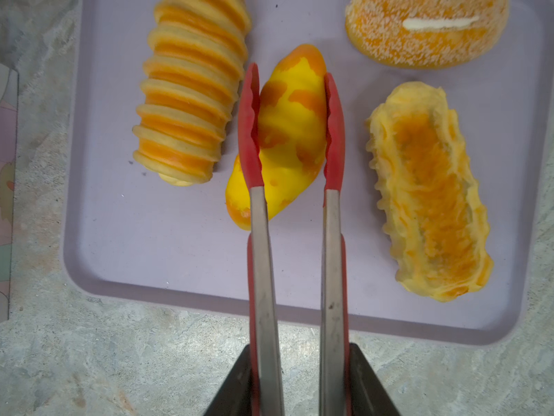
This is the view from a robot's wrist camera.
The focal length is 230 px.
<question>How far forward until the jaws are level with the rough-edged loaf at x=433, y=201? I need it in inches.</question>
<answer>3.2</answer>
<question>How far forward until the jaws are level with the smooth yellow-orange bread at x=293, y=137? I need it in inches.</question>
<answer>3.3</answer>
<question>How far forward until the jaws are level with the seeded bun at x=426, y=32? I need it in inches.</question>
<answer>4.9</answer>
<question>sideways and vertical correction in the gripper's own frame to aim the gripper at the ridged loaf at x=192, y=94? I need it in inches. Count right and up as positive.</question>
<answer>-2.8, 3.6</answer>
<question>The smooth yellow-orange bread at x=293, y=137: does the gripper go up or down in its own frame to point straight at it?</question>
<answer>up</answer>
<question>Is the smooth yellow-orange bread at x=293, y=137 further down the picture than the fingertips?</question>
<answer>no</answer>
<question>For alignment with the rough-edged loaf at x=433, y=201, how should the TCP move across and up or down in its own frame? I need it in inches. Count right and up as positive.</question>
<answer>3.5, 1.2</answer>
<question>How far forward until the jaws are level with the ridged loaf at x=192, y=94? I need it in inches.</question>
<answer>4.7</answer>
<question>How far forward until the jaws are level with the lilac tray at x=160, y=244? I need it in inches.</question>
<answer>4.5</answer>
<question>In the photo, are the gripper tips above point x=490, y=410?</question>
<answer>yes</answer>
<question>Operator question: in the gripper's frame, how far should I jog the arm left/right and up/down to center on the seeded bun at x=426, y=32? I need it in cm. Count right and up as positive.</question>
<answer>8.4, 12.4</answer>
